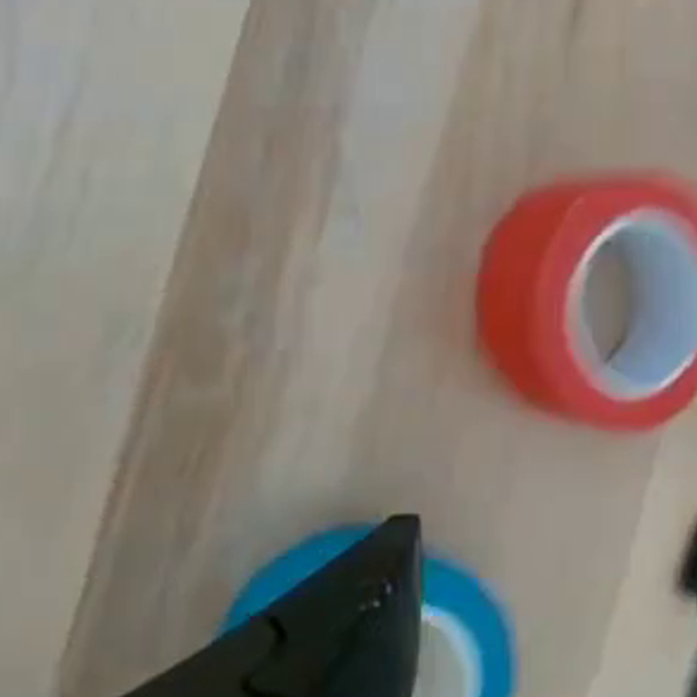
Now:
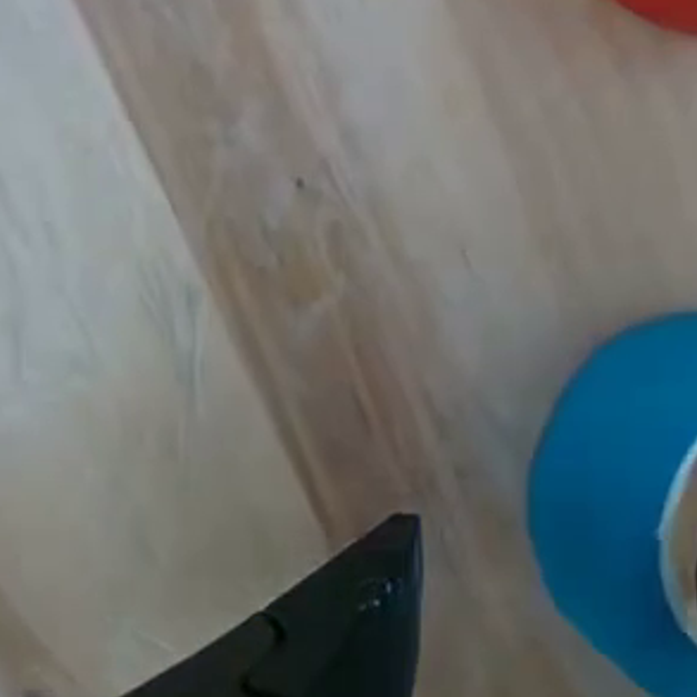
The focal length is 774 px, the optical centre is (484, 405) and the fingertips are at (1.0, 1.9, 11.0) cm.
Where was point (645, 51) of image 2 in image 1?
[482, 383]
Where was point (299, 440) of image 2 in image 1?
[135, 447]
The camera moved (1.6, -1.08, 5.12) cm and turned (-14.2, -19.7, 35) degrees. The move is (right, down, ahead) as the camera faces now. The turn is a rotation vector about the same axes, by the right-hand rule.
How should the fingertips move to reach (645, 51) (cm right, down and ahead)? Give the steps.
In image 1: (482, 383)
Lens distortion: small
Corrected for the turn = (482, 383) rotated by (14.2, 19.7, -35) degrees = (672, 110)
Disparity in y = 110 - 51 = 59 px
Pixels from centre = 110 - 405 = -295 px
Depth = (focal length × move down - pixels from centre × move ahead) / disparity = (774 × (-1.08) - (-295) × 5.12) / 59 = (-835.92 - (-1510.4)) / 59 = 674.48 / 59 = 11.4 cm
Right of the camera = (x - centre x) × depth / focal length = (645 - 484) × 11.4 / 774 = 2.4 cm
Down from the camera = (y - centre y) × depth / focal length = (51 - 405) × 11.4 / 774 = -5.2 cm
Offset = (right, down, depth) - fingertips = (2.4, -5.2, 11.4) - (1.0, 1.9, 11.0) = (1.4, -7.1, 0.4) cm
If I closed now, would that point be between the fingertips? no
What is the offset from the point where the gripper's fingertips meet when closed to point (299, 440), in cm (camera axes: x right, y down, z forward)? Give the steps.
In image 1: (135, 447)
Lens distortion: small
Corrected for the turn = (135, 447) rotated by (14.2, 19.7, -35) degrees = (433, 369)
Disparity in x = 433 - 299 = 134 px
Pixels from centre = 433 - 484 = -51 px
Depth = (focal length × move right - pixels from centre × move ahead) / disparity = (774 × 1.6 - (-51) × 5.12) / 134 = (1238.4 - (-261.12)) / 134 = 1499.52 / 134 = 11.2 cm
Right of the camera = (x - centre x) × depth / focal length = (299 - 484) × 11.2 / 774 = -2.7 cm
Down from the camera = (y - centre y) × depth / focal length = (440 - 405) × 11.2 / 774 = 0.5 cm
Offset = (right, down, depth) - fingertips = (-2.7, 0.5, 11.2) - (1.0, 1.9, 11.0) = (-3.7, -1.4, 0.2) cm
If I closed now, would that point be between the fingertips? maybe
